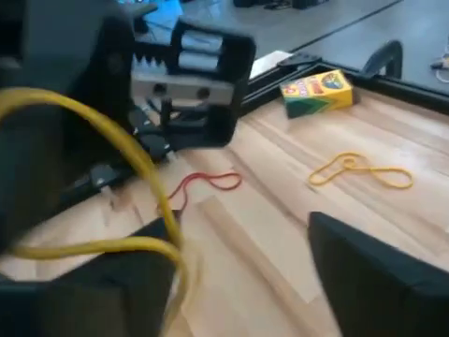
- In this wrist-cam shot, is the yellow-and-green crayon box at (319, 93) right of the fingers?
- yes
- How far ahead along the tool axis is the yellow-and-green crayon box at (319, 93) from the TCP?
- 36.3cm
